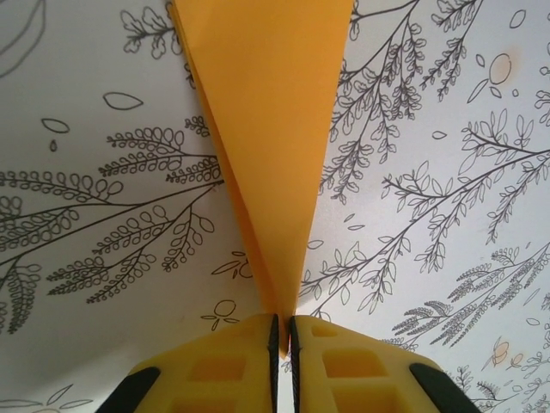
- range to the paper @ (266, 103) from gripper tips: 6.1 centimetres
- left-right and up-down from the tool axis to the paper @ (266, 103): 0.4 centimetres left; 6.0 centimetres up
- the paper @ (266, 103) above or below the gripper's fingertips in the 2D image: above
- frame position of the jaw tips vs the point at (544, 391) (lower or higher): higher
